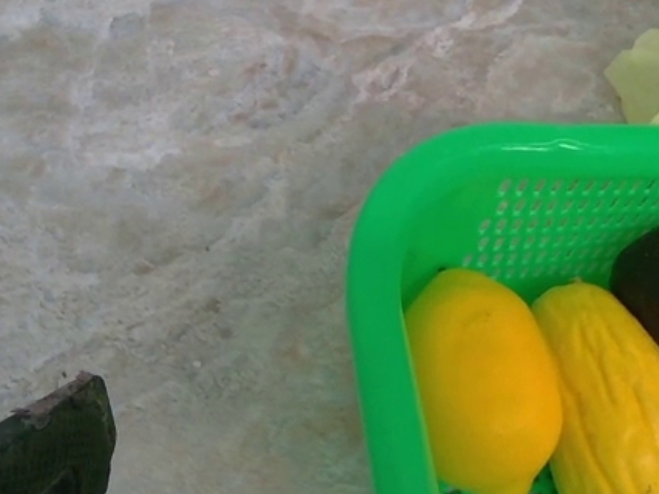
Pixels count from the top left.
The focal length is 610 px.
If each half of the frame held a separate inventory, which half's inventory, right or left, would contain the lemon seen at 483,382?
Right
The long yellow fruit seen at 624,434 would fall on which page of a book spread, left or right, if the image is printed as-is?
Right
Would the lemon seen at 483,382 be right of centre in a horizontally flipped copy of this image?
No
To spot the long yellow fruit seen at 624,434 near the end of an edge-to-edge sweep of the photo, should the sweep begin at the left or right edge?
Left
